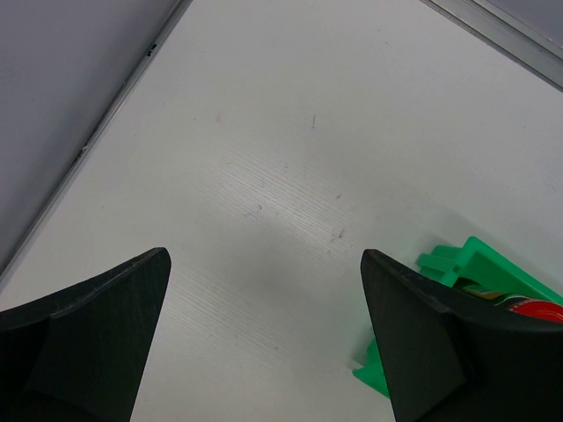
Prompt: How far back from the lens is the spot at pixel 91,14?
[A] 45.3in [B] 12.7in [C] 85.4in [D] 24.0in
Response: [B] 12.7in

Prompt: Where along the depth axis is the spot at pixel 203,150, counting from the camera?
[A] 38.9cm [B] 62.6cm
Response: [A] 38.9cm

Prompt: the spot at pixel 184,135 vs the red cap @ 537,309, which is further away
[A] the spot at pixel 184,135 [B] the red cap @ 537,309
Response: [A] the spot at pixel 184,135

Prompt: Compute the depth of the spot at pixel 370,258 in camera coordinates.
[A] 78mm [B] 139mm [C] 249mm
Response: [B] 139mm

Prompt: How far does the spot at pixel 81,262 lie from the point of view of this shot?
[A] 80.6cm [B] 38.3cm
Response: [B] 38.3cm

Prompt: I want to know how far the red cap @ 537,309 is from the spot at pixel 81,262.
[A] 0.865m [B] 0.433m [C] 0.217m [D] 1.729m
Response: [B] 0.433m

